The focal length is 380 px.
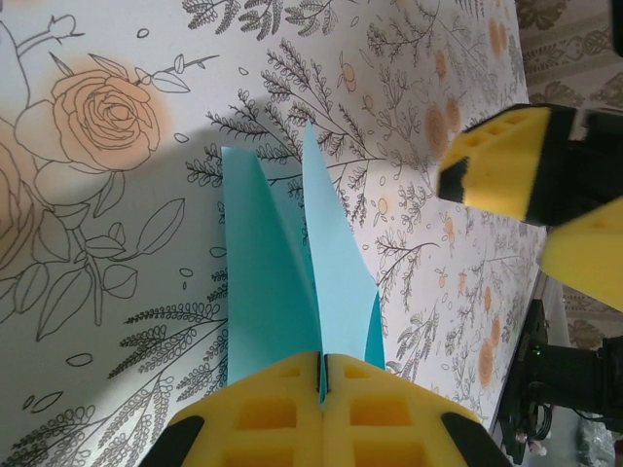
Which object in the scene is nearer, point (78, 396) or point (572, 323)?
point (78, 396)

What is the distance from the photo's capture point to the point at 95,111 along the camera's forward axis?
0.315 ft

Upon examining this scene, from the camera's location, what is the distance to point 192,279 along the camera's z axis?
11.5 centimetres

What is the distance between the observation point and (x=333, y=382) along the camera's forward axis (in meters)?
0.074

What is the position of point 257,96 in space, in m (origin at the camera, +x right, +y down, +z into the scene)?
(-0.021, -0.050, 0.139)

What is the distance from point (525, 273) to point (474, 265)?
0.189 meters

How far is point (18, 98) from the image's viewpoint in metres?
0.084

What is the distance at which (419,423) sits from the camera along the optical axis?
0.061 meters

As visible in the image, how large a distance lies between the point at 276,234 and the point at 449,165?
94 millimetres

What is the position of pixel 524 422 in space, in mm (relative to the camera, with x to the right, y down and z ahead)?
(210, 189, 377)

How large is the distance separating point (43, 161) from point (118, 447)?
0.073 meters

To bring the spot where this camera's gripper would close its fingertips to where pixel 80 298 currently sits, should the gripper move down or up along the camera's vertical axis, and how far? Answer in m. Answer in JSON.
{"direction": "up", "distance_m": 0.019}

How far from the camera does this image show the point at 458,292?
0.936ft

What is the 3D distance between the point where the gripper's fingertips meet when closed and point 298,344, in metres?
0.038

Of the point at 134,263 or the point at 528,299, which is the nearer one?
the point at 134,263

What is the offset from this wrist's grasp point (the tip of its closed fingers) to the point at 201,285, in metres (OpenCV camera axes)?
(-0.037, -0.018, 0.024)

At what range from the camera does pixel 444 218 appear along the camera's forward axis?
10.61 inches

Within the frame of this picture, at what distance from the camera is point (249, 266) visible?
127 mm

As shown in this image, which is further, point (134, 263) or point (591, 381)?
point (591, 381)

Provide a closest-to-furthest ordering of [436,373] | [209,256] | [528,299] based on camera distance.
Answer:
1. [209,256]
2. [436,373]
3. [528,299]

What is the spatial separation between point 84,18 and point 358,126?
124mm

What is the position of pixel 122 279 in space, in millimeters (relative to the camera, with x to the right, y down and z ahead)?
(-51, 12, 99)

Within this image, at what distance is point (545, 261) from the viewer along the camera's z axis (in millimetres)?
121

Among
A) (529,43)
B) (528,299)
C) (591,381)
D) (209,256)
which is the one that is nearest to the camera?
(209,256)

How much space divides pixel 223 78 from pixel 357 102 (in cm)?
8.2

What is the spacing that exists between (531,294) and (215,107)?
0.483 m

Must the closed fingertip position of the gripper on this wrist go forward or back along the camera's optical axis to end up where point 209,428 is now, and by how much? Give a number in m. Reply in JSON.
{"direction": "back", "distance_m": 0.034}
